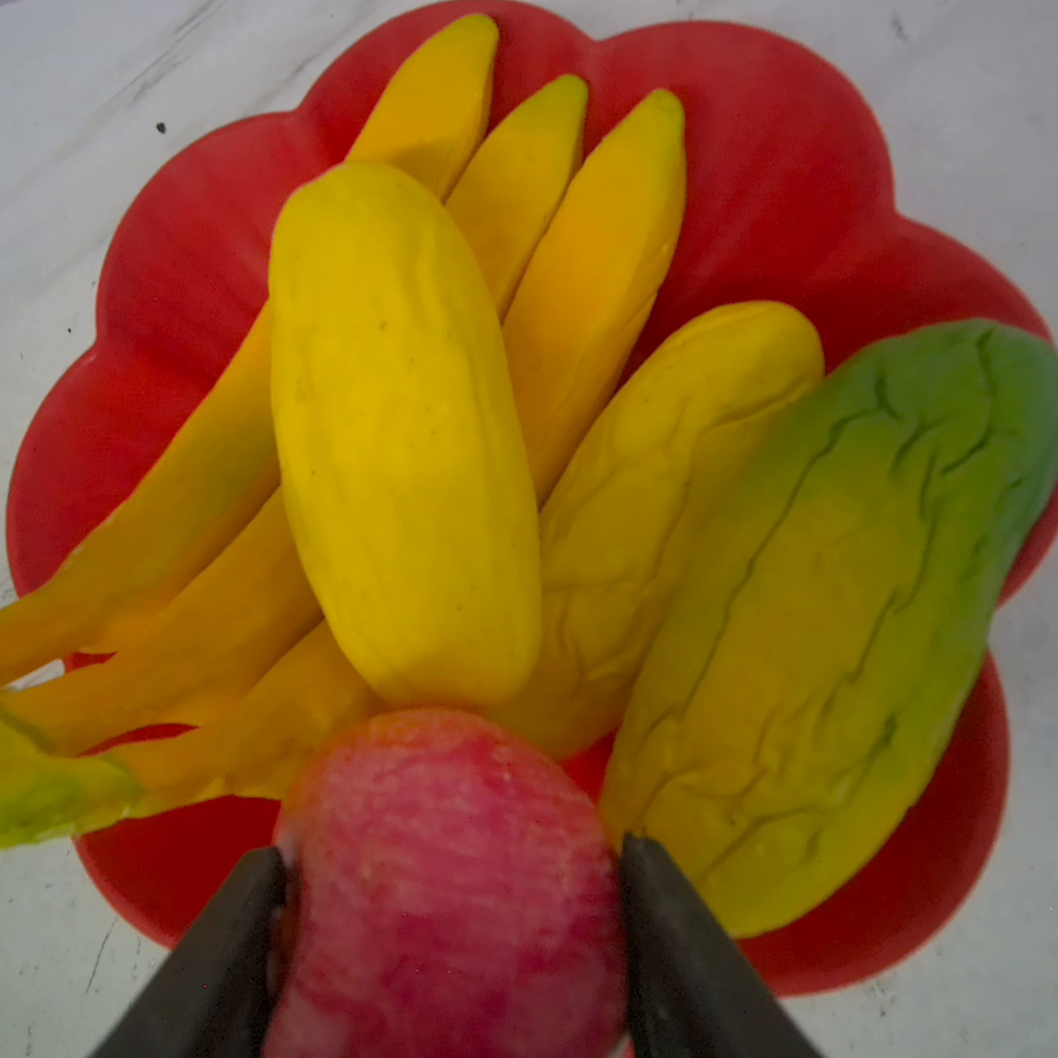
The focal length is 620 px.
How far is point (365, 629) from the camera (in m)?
0.122
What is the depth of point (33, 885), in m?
0.207
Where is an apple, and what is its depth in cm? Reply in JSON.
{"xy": [451, 907], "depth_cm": 7.8}
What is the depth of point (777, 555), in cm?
11.0
